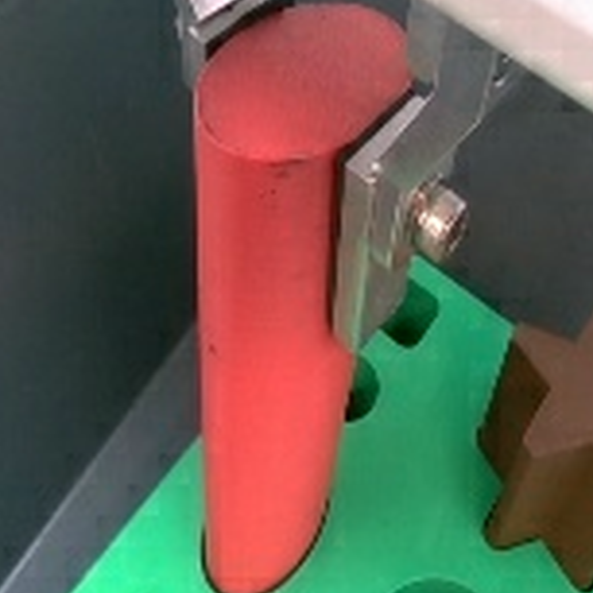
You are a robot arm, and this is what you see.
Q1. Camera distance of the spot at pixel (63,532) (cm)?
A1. 26.6 cm

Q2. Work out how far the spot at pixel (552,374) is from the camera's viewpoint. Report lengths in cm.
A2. 18.5 cm

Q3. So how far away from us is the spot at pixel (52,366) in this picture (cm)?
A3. 26.0 cm

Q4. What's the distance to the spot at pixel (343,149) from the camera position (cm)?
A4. 11.4 cm

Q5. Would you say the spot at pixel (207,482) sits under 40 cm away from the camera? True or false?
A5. True

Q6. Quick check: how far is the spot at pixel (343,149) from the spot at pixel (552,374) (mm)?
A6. 106 mm

